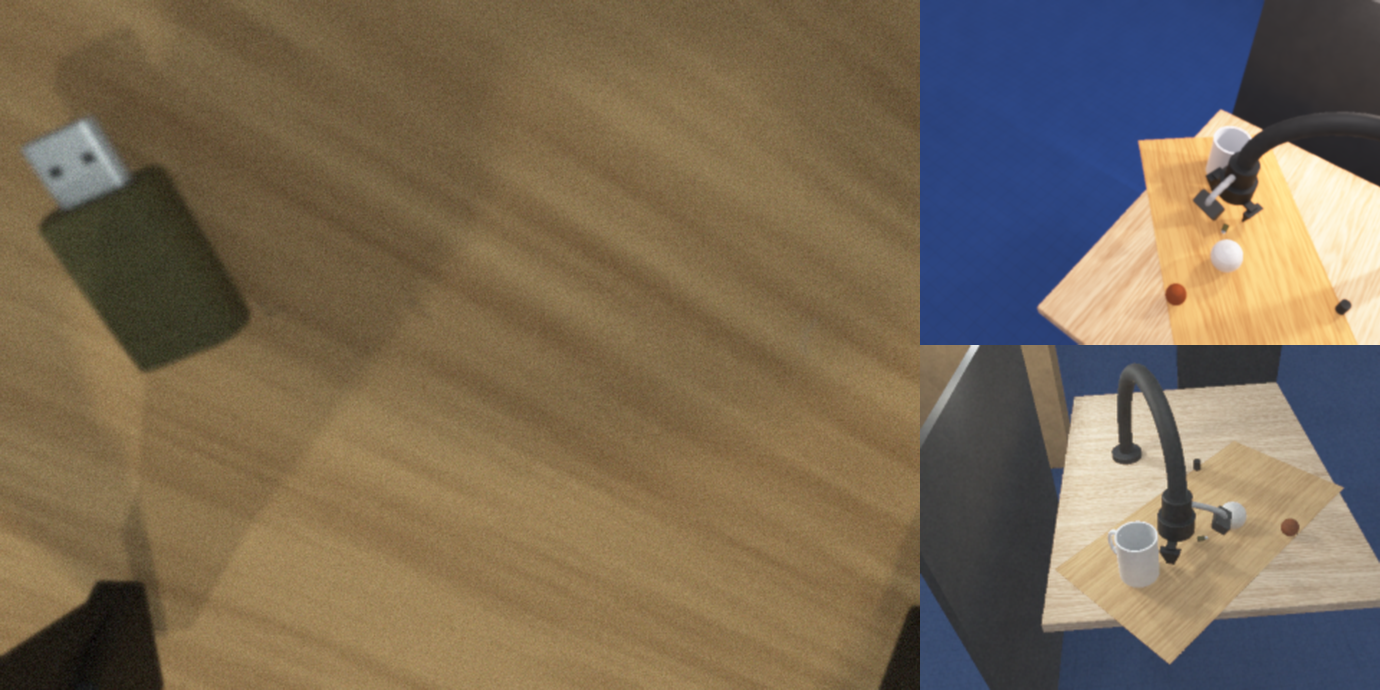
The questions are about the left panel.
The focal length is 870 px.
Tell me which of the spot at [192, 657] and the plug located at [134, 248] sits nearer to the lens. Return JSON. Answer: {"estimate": "plug located at [134, 248]"}
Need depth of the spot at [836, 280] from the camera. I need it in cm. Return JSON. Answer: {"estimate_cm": 9.7}
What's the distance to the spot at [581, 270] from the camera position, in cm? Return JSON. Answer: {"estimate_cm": 9.5}
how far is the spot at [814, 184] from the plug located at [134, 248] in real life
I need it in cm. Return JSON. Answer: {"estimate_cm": 6.9}
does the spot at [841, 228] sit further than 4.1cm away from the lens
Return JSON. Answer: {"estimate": true}
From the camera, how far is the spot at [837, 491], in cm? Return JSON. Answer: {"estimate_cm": 11.2}
